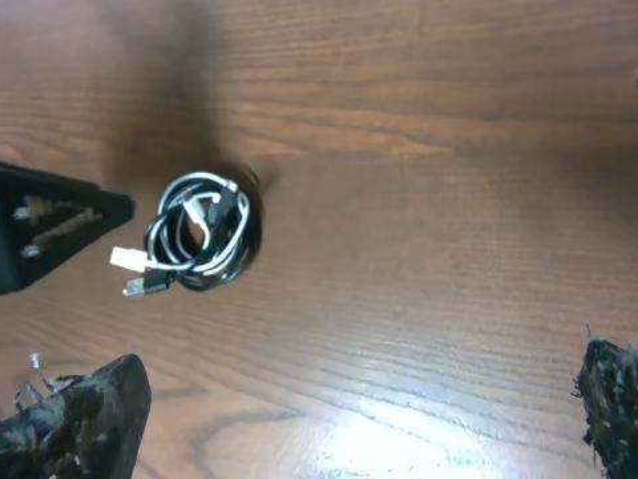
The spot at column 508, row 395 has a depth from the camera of 0.233 metres.
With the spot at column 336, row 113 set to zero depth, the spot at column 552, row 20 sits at -0.058 metres.
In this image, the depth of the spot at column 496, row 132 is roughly 0.257 metres.
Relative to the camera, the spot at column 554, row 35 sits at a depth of 0.249 metres.
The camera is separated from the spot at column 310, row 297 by 0.297 metres.
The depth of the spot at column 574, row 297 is 0.225 metres.
